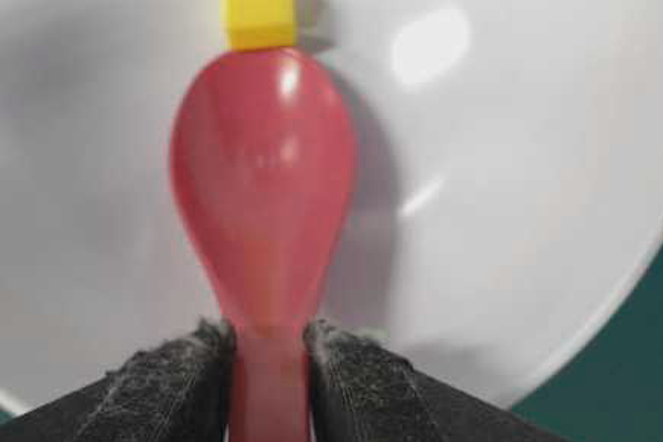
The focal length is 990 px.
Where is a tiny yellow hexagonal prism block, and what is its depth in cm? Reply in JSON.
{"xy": [259, 9], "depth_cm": 21.0}
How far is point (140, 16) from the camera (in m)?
0.221
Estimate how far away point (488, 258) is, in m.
0.192
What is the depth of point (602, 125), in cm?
17.9
